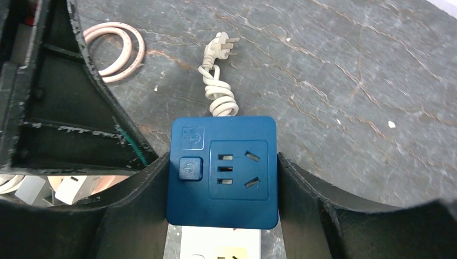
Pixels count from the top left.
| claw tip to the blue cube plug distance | 2.8 centimeters |
